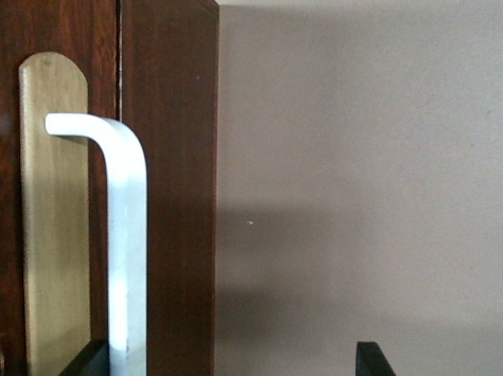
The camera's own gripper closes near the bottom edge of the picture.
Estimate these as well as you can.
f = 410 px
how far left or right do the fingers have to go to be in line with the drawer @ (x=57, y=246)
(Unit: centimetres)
Measured sideways from the fingers, the position of the drawer @ (x=57, y=246) is 6.4 cm left.

